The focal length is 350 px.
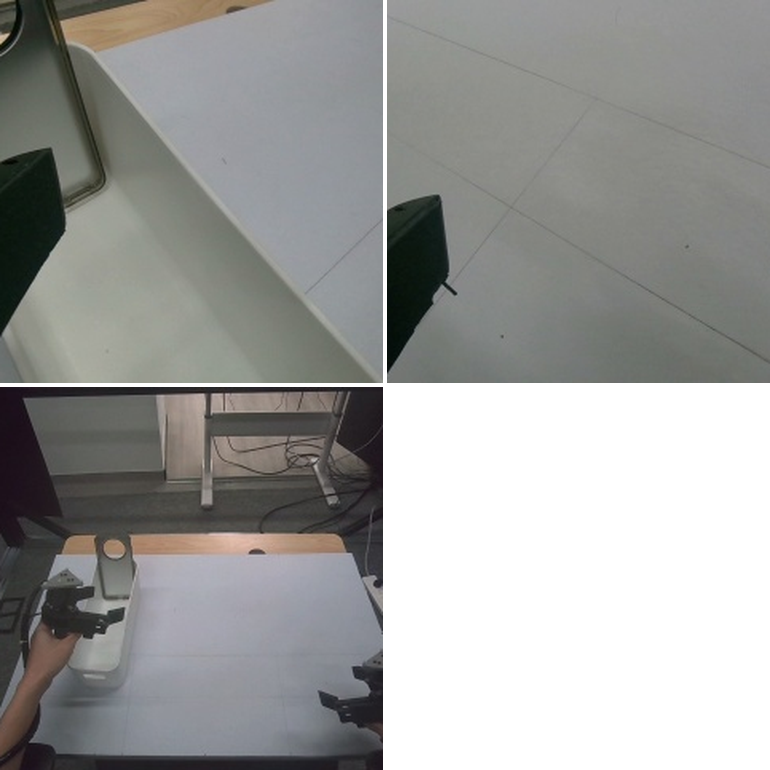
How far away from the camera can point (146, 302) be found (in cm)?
21.5

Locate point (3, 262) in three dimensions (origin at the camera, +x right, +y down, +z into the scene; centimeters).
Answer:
(-3.6, 1.4, 6.9)

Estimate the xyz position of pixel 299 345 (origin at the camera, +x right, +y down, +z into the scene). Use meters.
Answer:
(0.047, 0.067, 0.148)

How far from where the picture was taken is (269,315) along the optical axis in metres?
0.158

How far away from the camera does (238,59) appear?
0.380m

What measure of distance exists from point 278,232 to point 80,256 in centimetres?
14.1

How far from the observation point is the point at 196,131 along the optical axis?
0.309 metres

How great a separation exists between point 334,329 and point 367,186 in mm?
207

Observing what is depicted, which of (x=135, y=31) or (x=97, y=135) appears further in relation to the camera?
(x=135, y=31)

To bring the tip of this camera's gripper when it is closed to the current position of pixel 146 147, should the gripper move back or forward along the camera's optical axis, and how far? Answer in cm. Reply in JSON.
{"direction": "forward", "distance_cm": 8.3}

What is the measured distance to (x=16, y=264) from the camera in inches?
2.88

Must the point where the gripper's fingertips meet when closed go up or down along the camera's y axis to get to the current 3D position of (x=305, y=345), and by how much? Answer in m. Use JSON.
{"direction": "down", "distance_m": 0.070}

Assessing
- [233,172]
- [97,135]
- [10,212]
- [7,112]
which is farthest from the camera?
[233,172]

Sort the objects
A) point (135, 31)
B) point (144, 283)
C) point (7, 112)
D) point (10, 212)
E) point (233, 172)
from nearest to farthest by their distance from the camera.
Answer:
point (10, 212), point (7, 112), point (144, 283), point (233, 172), point (135, 31)

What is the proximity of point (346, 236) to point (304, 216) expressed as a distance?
0.037 m

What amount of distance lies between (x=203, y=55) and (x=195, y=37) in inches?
1.32

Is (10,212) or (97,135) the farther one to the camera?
(97,135)

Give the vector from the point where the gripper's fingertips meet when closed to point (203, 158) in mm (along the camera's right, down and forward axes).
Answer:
(0, -23, 185)

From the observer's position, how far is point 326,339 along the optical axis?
0.130 m

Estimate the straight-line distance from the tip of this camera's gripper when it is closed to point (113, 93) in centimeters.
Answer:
11.5

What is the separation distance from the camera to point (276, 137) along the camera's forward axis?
31.8 centimetres

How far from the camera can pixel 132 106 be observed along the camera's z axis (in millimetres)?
182

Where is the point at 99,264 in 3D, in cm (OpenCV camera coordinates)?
(-5.9, 4.7, 22.6)

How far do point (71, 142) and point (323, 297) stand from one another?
0.654 feet

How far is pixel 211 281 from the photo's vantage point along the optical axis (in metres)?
0.198

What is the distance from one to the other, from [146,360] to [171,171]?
4.28 inches

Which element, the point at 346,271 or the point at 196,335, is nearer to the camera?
the point at 196,335
